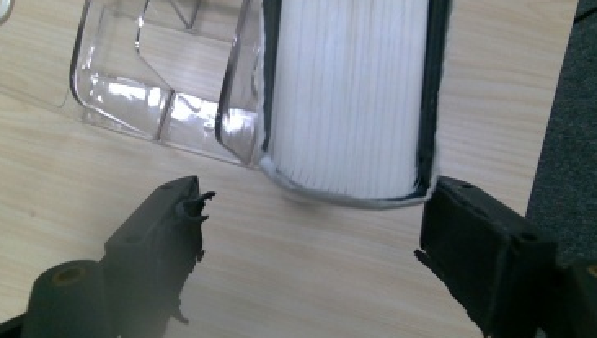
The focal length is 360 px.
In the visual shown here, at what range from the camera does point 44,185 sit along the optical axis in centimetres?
29.7

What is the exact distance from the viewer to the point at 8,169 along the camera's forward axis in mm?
299

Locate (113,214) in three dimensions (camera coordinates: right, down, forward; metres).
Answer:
(-0.158, 0.039, 0.294)

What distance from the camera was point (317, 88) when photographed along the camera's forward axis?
8.2cm

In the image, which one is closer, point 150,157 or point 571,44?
point 150,157

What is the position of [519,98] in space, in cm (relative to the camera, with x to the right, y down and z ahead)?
(17.9, -5.7, 29.6)

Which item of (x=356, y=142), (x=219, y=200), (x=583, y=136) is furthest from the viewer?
(x=583, y=136)

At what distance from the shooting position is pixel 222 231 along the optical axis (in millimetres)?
291

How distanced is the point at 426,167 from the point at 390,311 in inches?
9.29

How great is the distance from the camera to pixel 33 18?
310mm

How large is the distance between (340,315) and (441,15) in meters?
0.25

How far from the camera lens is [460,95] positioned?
0.30 meters

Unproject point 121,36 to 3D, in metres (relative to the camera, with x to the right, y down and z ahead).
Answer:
(-0.156, -0.116, 0.306)

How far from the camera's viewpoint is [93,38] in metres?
0.31

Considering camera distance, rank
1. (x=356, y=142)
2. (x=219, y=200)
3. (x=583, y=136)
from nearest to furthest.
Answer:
(x=356, y=142), (x=219, y=200), (x=583, y=136)

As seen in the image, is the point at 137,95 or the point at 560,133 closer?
the point at 137,95

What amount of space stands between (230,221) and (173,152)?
76 mm

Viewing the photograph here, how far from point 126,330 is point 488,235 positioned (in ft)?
0.25

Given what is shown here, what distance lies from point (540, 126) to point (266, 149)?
0.968 ft

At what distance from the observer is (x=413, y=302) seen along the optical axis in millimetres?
284

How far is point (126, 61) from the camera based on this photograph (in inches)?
11.99

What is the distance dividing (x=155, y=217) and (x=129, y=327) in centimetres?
2.2

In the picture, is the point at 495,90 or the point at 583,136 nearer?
the point at 495,90
